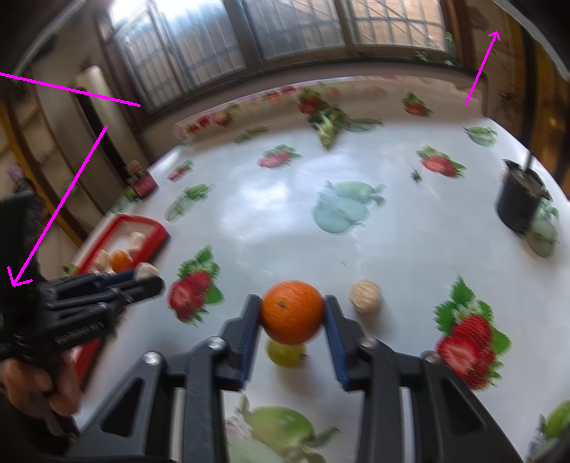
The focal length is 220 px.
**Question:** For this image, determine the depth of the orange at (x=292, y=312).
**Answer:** The orange at (x=292, y=312) sits 0.103 m from the camera.

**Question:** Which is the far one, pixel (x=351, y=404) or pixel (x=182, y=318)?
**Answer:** Ranking pixel (x=351, y=404) and pixel (x=182, y=318) by depth, the farther comes out as pixel (x=182, y=318).

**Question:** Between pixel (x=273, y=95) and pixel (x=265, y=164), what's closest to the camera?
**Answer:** Comparing pixel (x=273, y=95) with pixel (x=265, y=164), the nearer to the camera is pixel (x=265, y=164).

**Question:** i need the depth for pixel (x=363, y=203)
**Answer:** Measured from the camera, pixel (x=363, y=203) is 0.235 m away.

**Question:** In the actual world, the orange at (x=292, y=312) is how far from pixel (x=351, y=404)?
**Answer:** A straight line from the orange at (x=292, y=312) to pixel (x=351, y=404) would be 0.086 m long.

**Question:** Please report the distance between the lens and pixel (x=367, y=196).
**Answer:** From the viewpoint of this photo, pixel (x=367, y=196) is 0.241 m away.

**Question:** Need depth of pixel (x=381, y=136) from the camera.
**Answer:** Along the camera's viewing axis, pixel (x=381, y=136) is 0.334 m out.

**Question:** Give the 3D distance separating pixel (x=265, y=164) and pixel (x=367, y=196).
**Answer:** The estimated distance from pixel (x=367, y=196) to pixel (x=265, y=164) is 0.191 m.

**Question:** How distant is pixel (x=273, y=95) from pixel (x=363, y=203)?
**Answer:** The distance of pixel (x=363, y=203) from pixel (x=273, y=95) is about 0.390 m.

